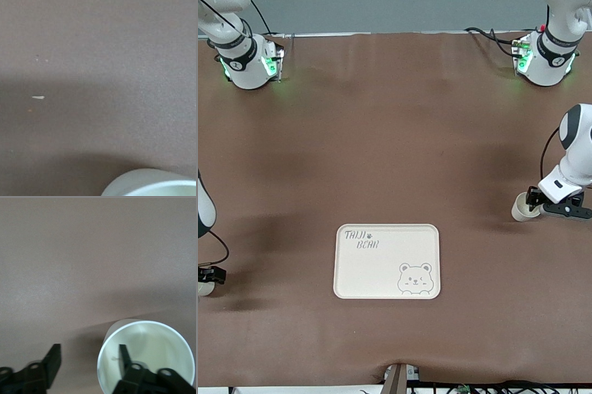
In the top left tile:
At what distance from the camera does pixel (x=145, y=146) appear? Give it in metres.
0.207 m.

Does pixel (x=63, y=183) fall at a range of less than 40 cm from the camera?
Yes.

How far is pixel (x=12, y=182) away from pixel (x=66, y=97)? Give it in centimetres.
5.6 cm.

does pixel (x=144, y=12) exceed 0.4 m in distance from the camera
No.

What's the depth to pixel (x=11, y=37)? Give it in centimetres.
20.5 cm.

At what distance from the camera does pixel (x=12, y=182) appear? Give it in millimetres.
205 mm.

